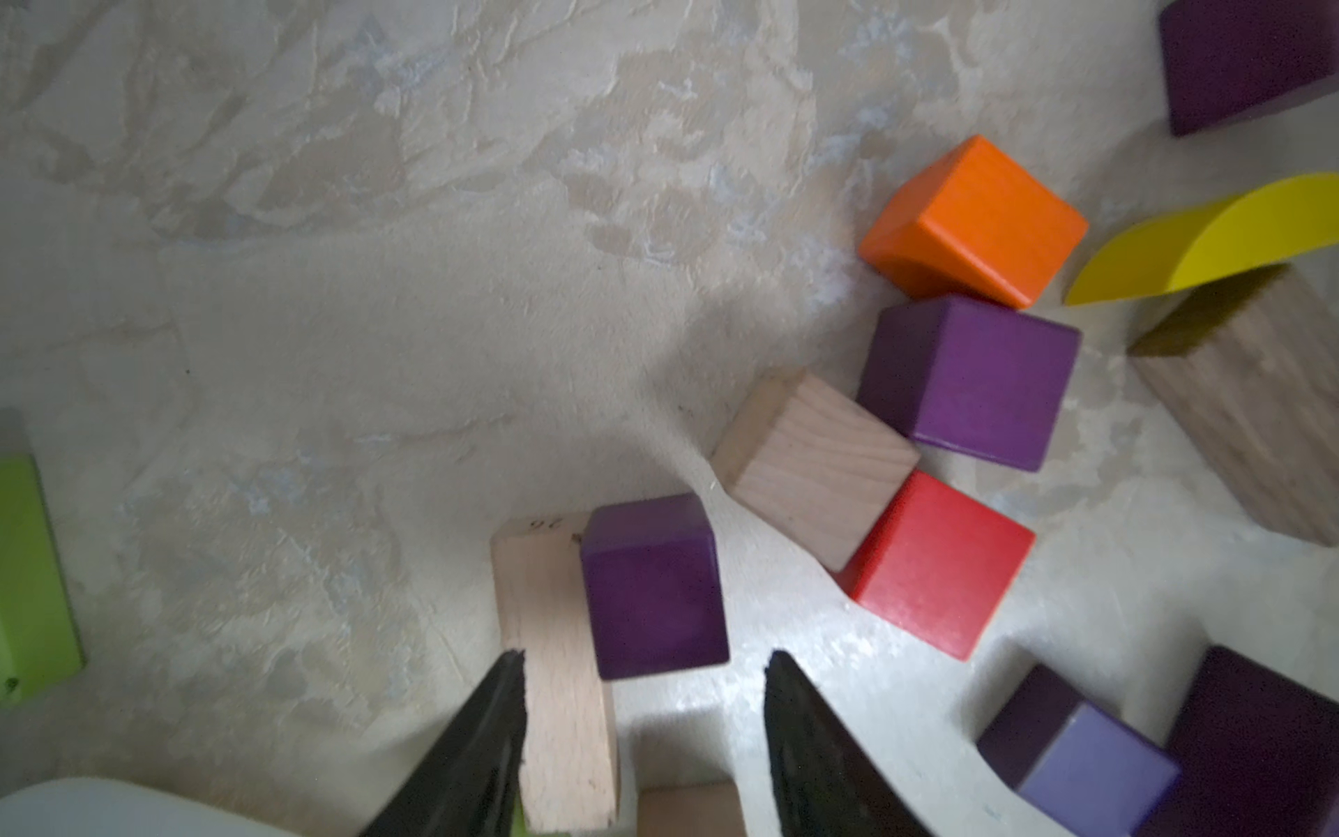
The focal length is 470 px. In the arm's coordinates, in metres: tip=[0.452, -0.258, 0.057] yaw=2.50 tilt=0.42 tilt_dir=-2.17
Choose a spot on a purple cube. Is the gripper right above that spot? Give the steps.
Purple cube: pixel (969, 367)
Spot straight below the gripper: (648, 656)
Error right in the image ≈ 0.065 m
Error up in the image ≈ 0.057 m
Image right, in the arm's axes = (cos(yaw), sin(yaw)) = (cos(2.50), sin(2.50)) = (-0.801, 0.598)
Image up, in the arm's axes = (-sin(yaw), cos(yaw)) = (-0.598, -0.801)
Move = error right * image right + error up * image up = 0.065 * (-0.801, 0.598) + 0.057 * (-0.598, -0.801) = (-0.086, -0.007) m
New position = tip + move = (0.452, -0.258) + (-0.086, -0.007) = (0.366, -0.265) m
Distance to move = sqrt((-0.086)^2 + (-0.007)^2) = 0.086 m
Lined up (within 0.02 m)? 0.086 >= 0.02, so no
